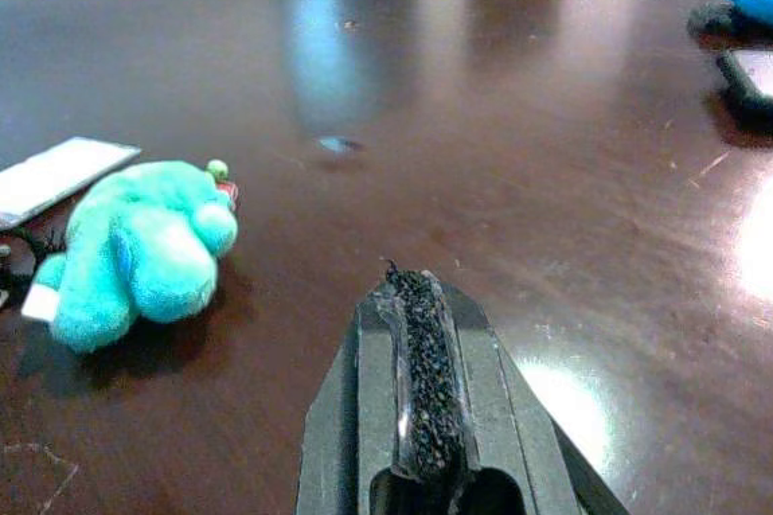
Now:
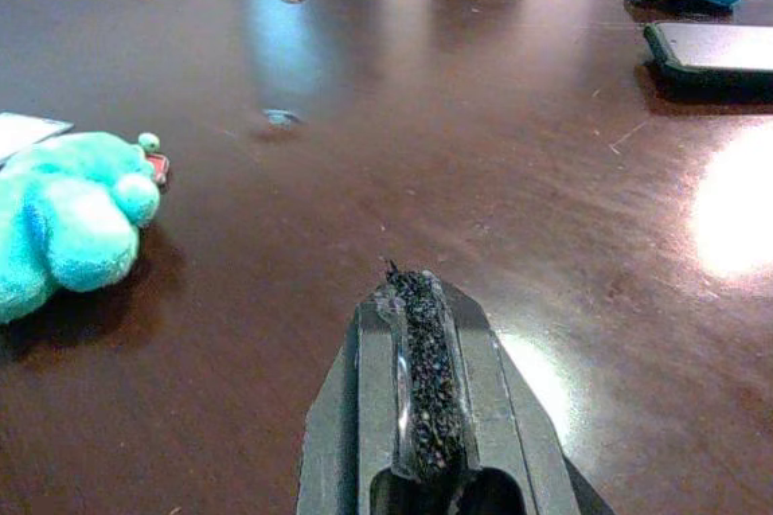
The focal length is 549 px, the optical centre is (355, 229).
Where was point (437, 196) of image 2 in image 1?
[511, 230]
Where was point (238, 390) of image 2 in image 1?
hidden
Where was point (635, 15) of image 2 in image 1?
[701, 42]
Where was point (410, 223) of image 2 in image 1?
[485, 258]
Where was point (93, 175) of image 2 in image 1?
[173, 204]
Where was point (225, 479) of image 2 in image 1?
out of view
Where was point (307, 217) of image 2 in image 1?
[378, 248]
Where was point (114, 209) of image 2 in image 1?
[194, 239]
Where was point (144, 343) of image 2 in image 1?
[223, 375]
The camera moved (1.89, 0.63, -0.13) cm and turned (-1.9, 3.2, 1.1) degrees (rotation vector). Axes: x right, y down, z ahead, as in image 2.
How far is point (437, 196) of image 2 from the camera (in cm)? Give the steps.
Same point in image 1: (511, 230)
Lens distortion: small
Corrected for the turn = (511, 230) rotated by (1.9, -3.2, -1.1) degrees = (478, 209)
Disparity in x = 478 − 437 = 41 px
Pixels from centre = 478 − 355 = 123 px
Depth = (focal length × move right − pixels from centre × move ahead) / disparity = (549 × 1.89 − 123 × (-0.13)) / 41 = (1037.61 − (-15.99)) / 41 = 1053.6 / 41 = 25.7 cm
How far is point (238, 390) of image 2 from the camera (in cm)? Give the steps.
Same point in image 1: hidden, so can't triangulate
Depth ≈ 18.2 cm
